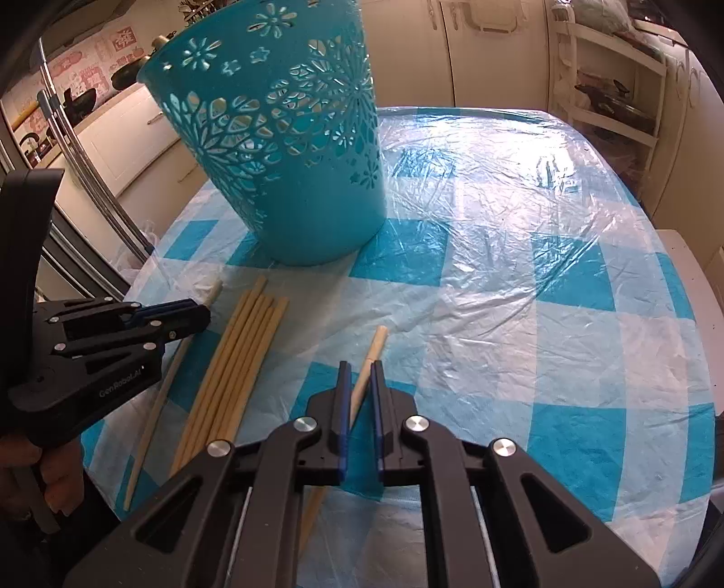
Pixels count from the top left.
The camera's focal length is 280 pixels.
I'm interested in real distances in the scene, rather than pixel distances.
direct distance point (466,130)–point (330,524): 348 millimetres.
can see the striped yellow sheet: NO.
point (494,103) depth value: 748 millimetres.
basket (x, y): (290,149)
